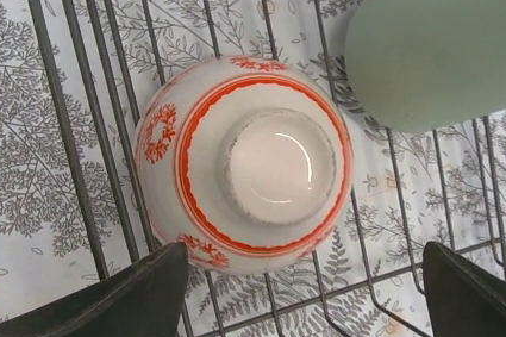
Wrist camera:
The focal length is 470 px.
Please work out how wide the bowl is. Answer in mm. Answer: roughly 98 mm
